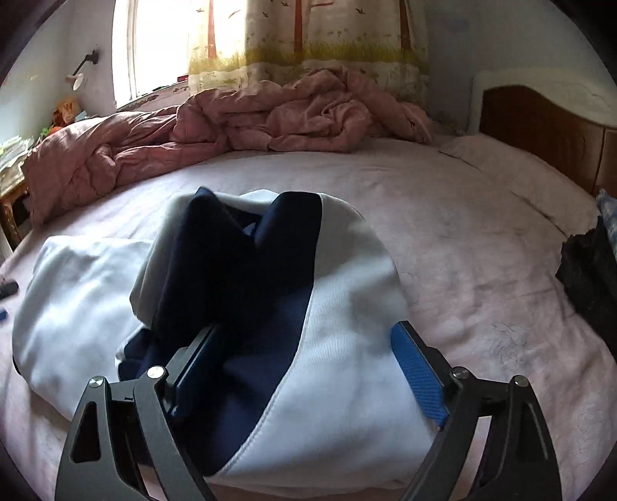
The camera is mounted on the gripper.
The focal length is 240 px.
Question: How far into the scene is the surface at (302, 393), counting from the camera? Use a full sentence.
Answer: The depth of the surface at (302, 393) is 8.3 centimeters.

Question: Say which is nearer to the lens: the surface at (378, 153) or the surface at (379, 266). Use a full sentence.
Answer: Between the surface at (378, 153) and the surface at (379, 266), the one more in the foreground is the surface at (379, 266).

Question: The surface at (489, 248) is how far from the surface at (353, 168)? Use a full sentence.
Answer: The distance of the surface at (353, 168) from the surface at (489, 248) is about 31.9 centimeters.

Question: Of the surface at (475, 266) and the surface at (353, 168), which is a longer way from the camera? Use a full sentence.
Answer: Of the surface at (475, 266) and the surface at (353, 168), the one with the larger depth is the surface at (353, 168).

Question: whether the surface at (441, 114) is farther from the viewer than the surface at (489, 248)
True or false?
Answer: True.

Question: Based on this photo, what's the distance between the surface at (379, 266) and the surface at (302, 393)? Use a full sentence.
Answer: The 3D distance between the surface at (379, 266) and the surface at (302, 393) comes to 9.1 centimeters.

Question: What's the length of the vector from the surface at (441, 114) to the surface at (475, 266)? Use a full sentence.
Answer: The actual distance between the surface at (441, 114) and the surface at (475, 266) is close to 125.7 centimeters.

